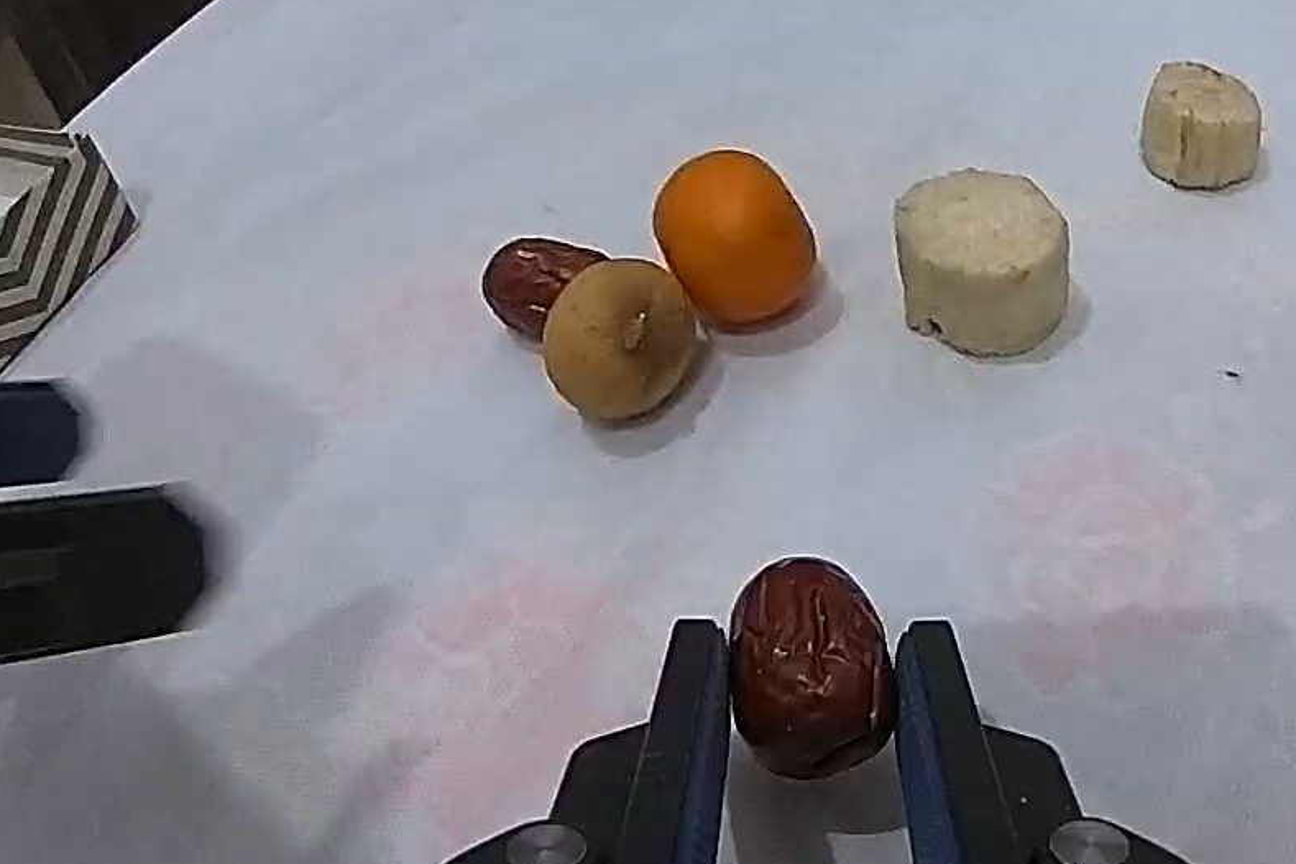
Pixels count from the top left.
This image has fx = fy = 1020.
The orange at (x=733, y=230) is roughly 2.5 centimeters across.
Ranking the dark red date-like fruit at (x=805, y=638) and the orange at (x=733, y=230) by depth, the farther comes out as the orange.
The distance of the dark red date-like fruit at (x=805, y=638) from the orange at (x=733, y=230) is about 8.0 centimeters.
